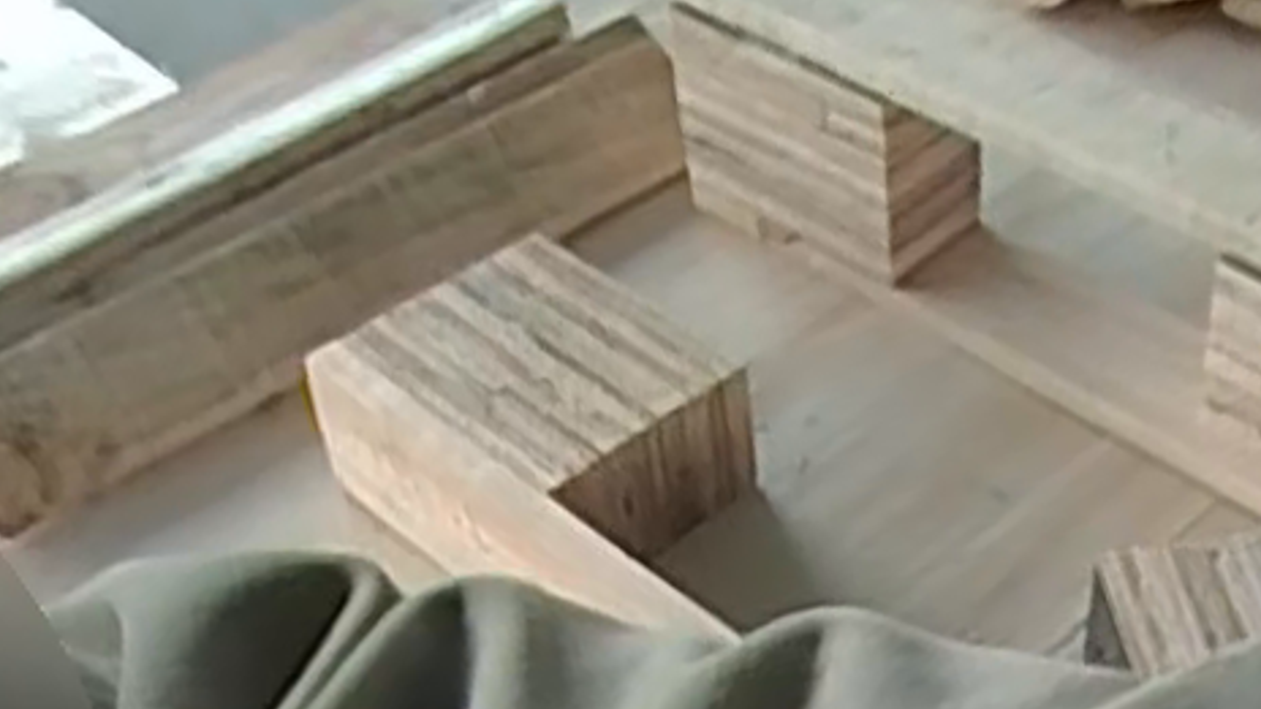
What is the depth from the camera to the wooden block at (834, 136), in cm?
85.1
